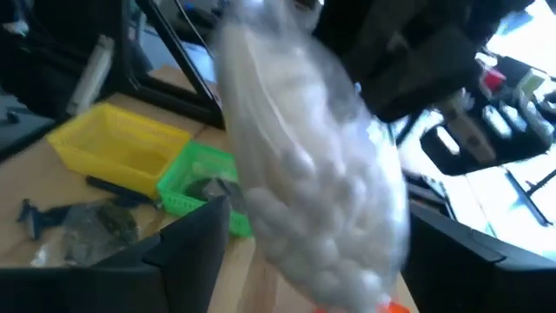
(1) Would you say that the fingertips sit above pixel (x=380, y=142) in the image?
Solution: no
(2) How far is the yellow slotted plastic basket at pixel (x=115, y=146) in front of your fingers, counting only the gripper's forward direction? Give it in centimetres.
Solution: 33
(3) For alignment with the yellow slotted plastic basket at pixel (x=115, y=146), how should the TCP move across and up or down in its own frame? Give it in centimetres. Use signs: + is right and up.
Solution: -29, -9
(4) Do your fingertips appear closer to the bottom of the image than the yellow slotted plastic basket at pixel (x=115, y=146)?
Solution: yes
